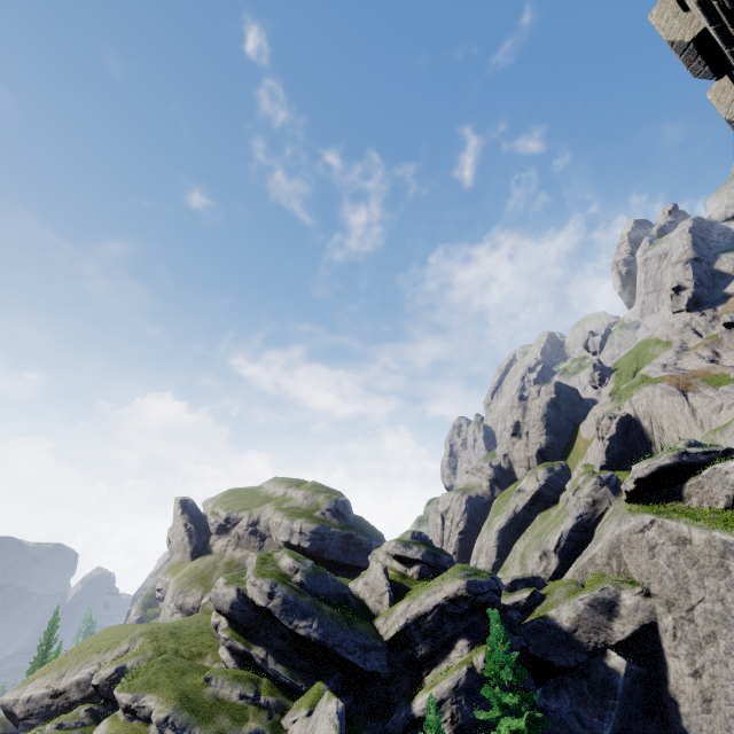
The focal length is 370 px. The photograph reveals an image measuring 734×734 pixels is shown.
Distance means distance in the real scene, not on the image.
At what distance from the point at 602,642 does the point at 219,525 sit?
193 feet

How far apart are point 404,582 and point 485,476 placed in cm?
4470

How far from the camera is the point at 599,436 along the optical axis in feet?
199

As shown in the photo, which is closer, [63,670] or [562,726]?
[562,726]

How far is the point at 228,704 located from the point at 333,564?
29.7 meters

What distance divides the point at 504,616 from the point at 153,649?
35.7 meters

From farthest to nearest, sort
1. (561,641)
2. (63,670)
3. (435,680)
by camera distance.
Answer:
1. (63,670)
2. (561,641)
3. (435,680)

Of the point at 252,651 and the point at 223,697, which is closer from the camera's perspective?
the point at 223,697

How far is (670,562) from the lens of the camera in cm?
3050

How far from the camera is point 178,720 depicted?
1085 inches

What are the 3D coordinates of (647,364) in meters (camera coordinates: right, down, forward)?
(57.45, -0.59, 75.19)

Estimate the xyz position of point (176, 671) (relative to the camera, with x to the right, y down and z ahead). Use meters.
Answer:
(-16.93, 26.99, 32.53)

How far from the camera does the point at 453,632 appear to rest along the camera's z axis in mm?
31625

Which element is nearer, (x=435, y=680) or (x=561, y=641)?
(x=435, y=680)

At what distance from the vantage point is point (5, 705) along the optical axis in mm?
39656

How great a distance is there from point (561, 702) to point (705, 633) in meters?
12.9

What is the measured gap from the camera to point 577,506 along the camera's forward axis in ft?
158

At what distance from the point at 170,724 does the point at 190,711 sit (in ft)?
4.74

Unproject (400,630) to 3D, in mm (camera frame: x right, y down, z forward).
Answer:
(3025, 23533, 32812)

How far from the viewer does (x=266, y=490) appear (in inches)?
3066

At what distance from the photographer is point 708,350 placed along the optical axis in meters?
65.9

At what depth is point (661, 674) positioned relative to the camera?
3075 cm

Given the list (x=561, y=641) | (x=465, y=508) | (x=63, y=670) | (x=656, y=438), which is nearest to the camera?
(x=561, y=641)
